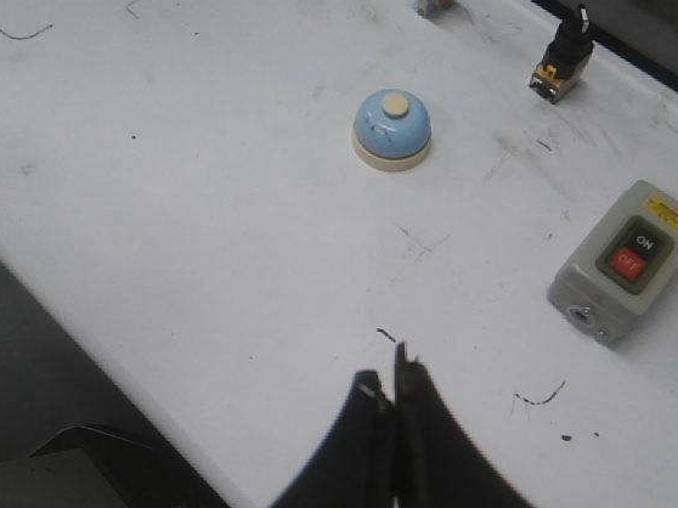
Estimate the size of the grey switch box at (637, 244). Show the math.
Real span ≈ 10.6 cm
Opposite edges: (577, 326), (672, 198)
Apparent span = sqrt((672 - 577)^2 + (326 - 198)^2) = 159 px
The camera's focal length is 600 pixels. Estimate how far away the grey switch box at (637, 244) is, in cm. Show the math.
Depth = focal length * real span / apparent span = 600 * 10.6 / 159 = 40.0 cm
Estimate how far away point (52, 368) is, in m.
1.057
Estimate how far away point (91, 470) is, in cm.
85.1
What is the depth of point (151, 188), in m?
0.435
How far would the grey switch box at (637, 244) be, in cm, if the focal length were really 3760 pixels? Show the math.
Depth = focal length * real span / apparent span = 3760 * 10.6 / 159 = 250.7 cm
